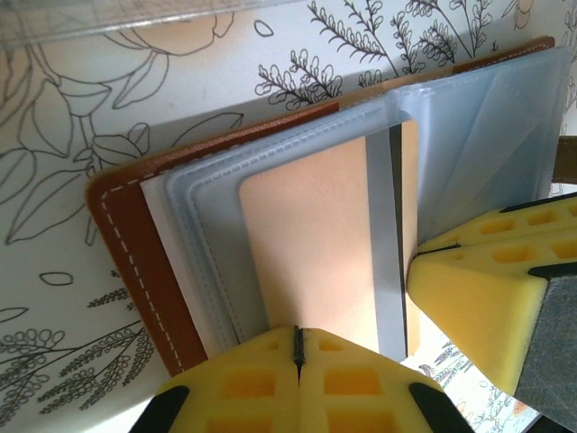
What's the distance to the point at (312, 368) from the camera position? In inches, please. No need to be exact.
Around 3 inches.

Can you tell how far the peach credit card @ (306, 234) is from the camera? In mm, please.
Around 88 millimetres.

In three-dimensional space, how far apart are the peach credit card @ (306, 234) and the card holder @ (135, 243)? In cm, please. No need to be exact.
Around 4 centimetres.

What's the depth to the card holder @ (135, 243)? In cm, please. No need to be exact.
Around 7 centimetres.

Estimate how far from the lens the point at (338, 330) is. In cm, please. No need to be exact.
Around 11 centimetres.

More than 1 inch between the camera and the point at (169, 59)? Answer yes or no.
Yes.

